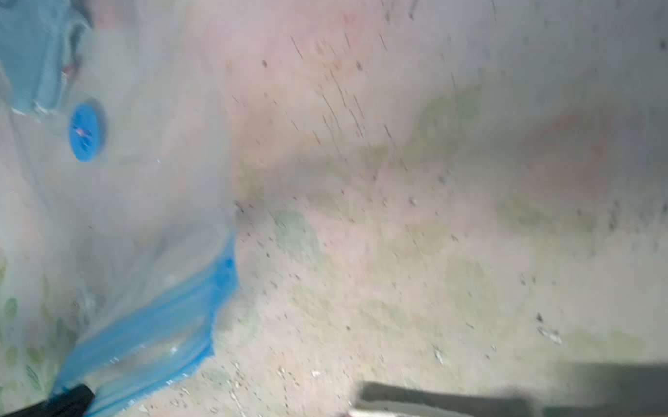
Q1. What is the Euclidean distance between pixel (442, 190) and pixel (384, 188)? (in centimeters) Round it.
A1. 3

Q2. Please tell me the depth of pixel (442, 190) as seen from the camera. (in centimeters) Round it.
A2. 20

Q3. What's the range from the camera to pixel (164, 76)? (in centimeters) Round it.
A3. 30

